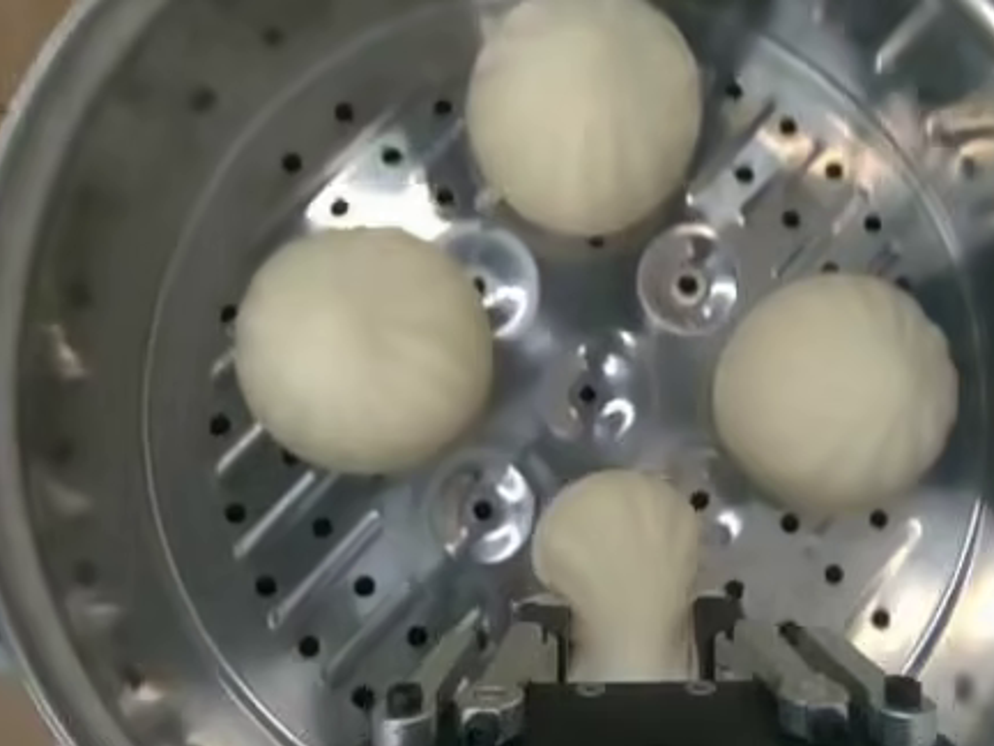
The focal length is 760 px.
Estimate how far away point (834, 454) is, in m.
0.200
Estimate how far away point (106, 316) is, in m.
0.212
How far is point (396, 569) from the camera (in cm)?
23.8
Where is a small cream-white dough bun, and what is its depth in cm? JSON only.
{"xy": [364, 346], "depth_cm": 19.5}
